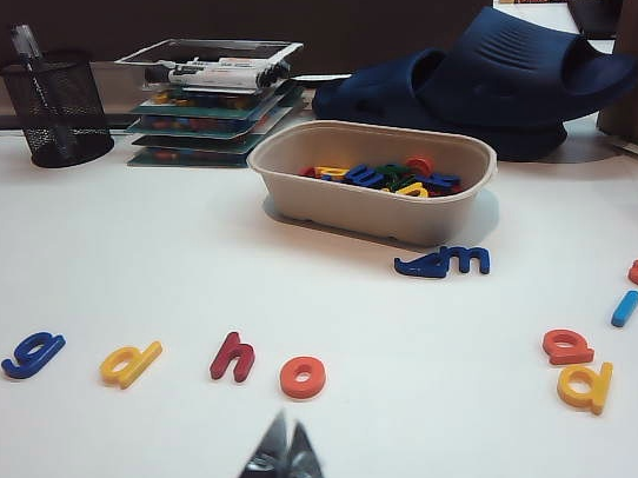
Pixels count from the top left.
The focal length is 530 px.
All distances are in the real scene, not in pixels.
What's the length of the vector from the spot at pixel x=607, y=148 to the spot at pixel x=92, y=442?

48.3cm

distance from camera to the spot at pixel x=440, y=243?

38.5cm

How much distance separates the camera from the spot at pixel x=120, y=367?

31.3cm

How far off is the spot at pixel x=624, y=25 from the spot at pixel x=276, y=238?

37.3cm

